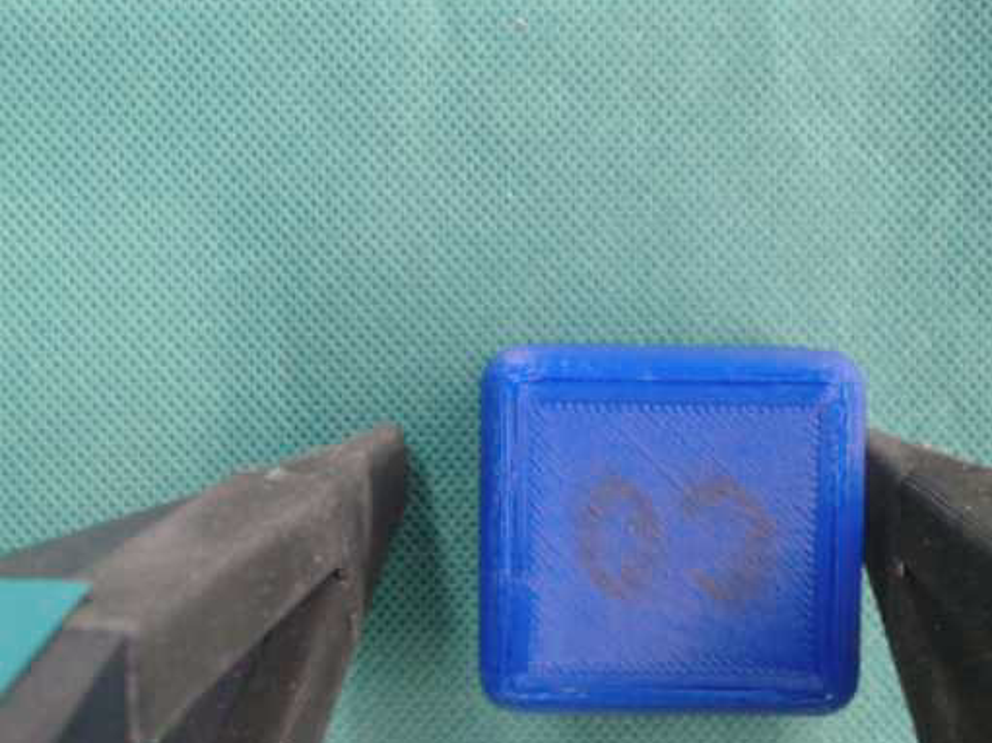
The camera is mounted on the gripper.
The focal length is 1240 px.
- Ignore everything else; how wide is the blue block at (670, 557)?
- 4.2 centimetres
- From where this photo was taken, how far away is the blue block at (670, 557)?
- 13.8 centimetres
